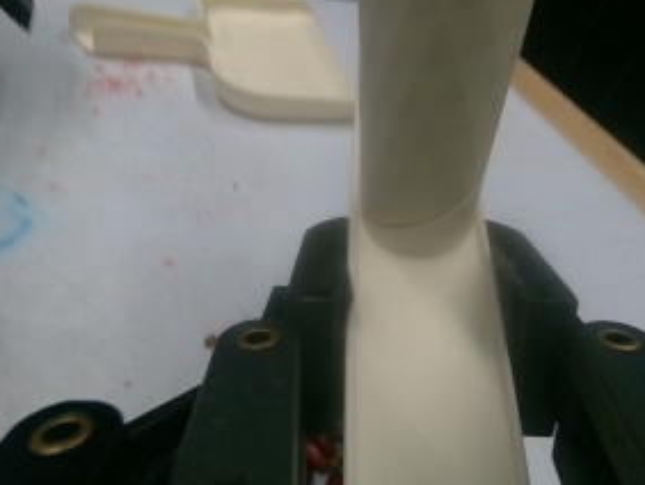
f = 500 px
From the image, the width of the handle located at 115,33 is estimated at 2.9 centimeters.
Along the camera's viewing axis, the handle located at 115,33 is 31.8 centimeters out.
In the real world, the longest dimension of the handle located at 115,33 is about 8.4 centimeters.
